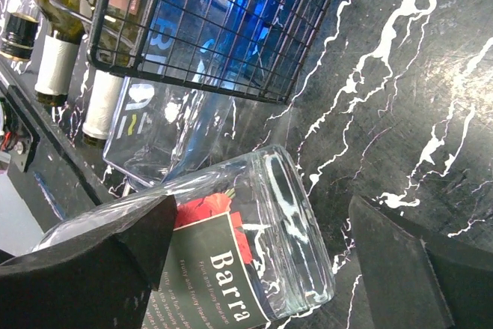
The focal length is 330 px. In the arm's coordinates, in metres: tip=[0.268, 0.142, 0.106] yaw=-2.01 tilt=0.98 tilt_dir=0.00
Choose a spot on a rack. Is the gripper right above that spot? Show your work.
Rack: pixel (211, 37)
Spot straight below the gripper: (262, 200)
Error right in the image ≈ -0.046 m
Error up in the image ≈ 0.089 m
Image right, in the arm's axes = (cos(yaw), sin(yaw)) = (cos(-2.01), sin(-2.01)) = (-0.425, -0.905)
Image up, in the arm's axes = (-sin(yaw), cos(yaw)) = (0.905, -0.425)
Move = error right · image right + error up · image up = -0.046 · (-0.425, -0.905) + 0.089 · (0.905, -0.425) = (0.100, 0.004) m
Target = tip + move = (0.268, 0.142) + (0.100, 0.004) = (0.368, 0.146) m
Length of the move = √(0.100² + 0.004²) = 0.100 m
Lined up (within 0.02 m)? 0.100 ≥ 0.02, so no
